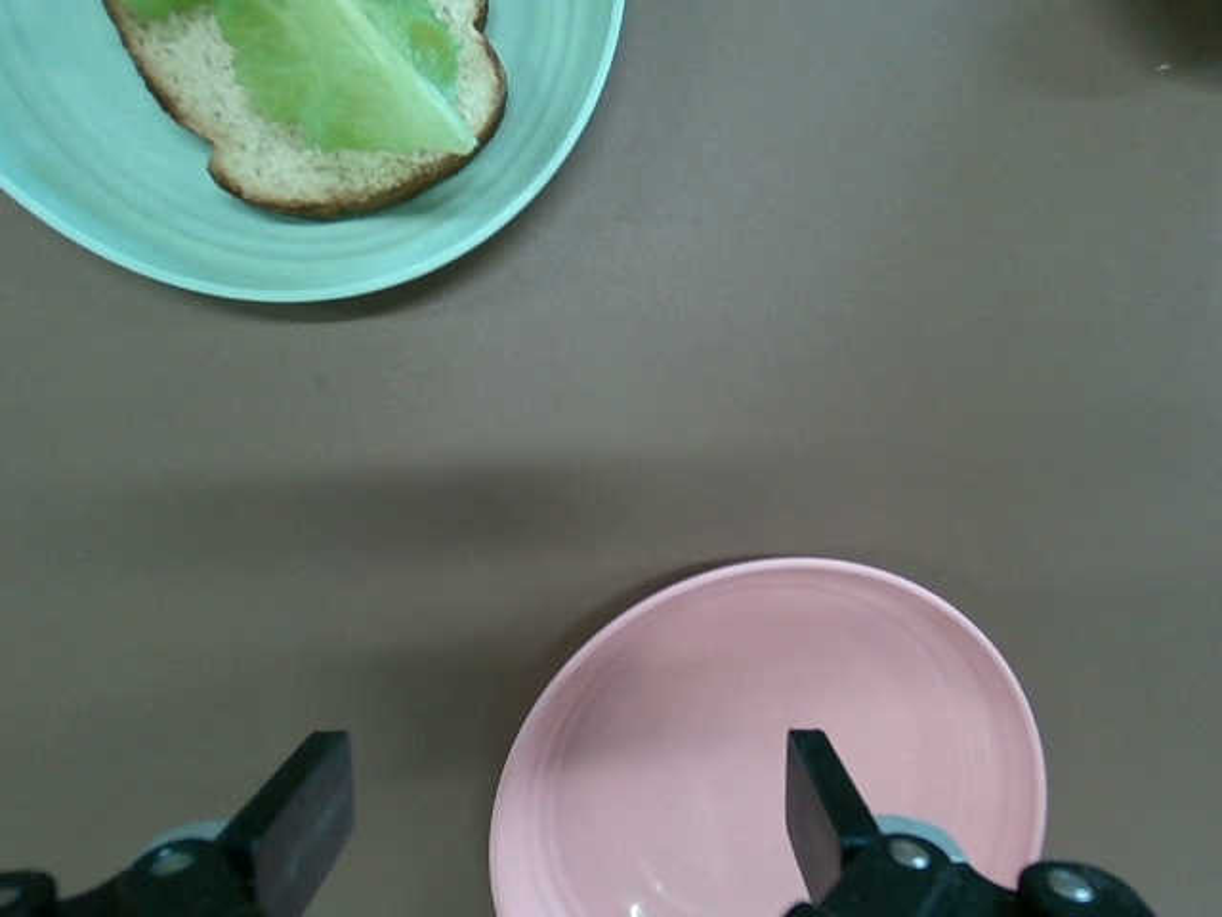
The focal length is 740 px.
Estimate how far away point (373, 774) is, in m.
0.256
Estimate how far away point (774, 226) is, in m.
0.248
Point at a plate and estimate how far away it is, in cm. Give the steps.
Location: (642, 782)
Edge pixels: (518, 737), (1037, 737)
Span in the image = 1037 - 518 = 519 px
True span ≈ 18.3 cm
Distance from the camera = focal length · true span / span in the image = 740 · 18.3 / 519 = 26.1 cm
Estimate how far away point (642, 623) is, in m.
0.247
